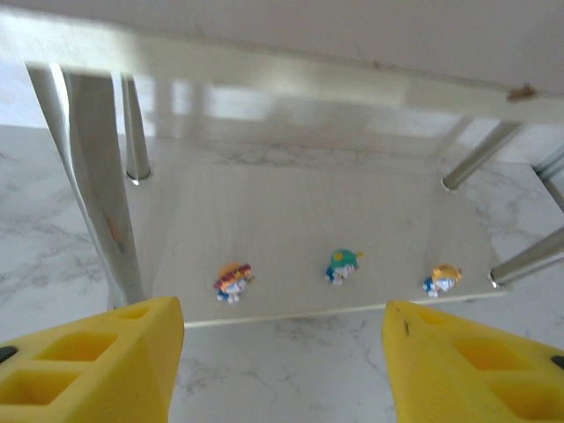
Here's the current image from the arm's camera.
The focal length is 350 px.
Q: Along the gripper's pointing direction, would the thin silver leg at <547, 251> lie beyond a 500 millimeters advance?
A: No
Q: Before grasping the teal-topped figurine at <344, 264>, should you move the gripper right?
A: Yes
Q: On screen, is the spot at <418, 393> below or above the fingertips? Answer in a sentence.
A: The spot at <418, 393> appears below the fingertips in the 2D image.
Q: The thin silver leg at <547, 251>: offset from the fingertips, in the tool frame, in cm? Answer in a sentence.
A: The gripper should go 30.5 centimeters to the right, 16.5 centimeters down and 25.9 centimeters forward.
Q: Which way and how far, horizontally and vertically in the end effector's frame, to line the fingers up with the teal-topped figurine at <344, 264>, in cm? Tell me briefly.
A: Shift 6.2 centimeters to the right and 15.8 centimeters down.
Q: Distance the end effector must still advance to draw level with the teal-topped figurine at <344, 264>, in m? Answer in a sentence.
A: Counting only the direction the gripper points, the teal-topped figurine at <344, 264> is ahead of the jaw tips by 0.222 meters.
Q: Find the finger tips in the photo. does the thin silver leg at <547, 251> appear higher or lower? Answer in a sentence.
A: The thin silver leg at <547, 251> is higher in the photo.
